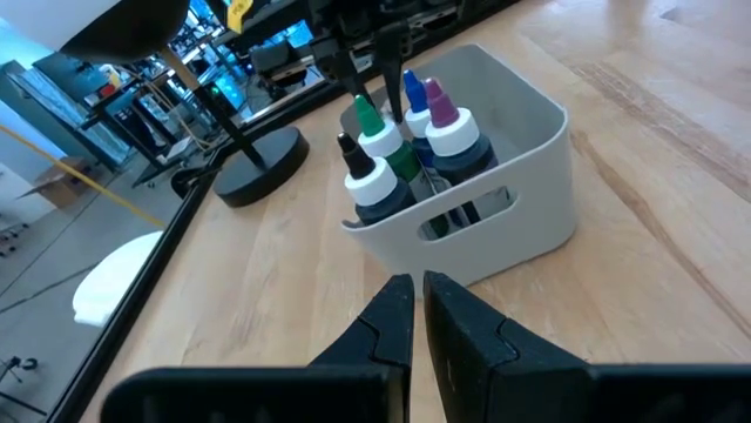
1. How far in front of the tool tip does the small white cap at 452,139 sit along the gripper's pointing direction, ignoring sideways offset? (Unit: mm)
I'd say 119 mm.
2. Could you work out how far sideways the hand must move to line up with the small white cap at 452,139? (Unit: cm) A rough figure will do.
Just about 3 cm to the right.
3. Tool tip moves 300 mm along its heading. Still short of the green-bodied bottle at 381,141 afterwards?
No.
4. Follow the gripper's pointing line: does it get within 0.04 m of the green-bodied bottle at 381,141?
Yes.
